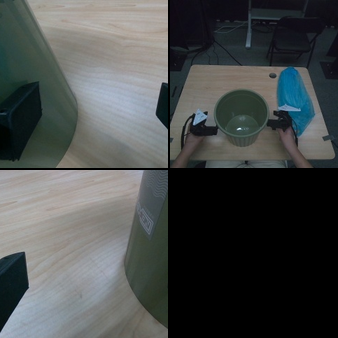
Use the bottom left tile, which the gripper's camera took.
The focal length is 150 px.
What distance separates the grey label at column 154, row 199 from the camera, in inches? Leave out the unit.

3.6

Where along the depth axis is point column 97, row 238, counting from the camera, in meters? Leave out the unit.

0.216

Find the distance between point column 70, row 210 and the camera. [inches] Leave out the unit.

10.3

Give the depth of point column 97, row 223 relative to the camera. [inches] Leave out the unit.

9.4

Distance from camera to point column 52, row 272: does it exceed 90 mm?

Yes

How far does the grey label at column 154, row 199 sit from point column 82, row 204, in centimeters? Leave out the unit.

19.7

